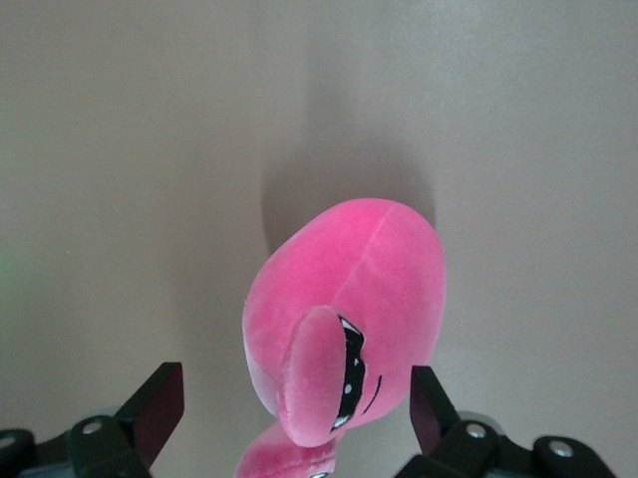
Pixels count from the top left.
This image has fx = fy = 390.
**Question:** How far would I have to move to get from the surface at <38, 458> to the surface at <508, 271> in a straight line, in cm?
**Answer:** ~32.9 centimetres

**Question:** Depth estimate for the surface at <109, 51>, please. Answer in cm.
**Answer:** ~34.5 centimetres

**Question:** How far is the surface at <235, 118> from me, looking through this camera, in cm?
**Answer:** ~33.9 centimetres

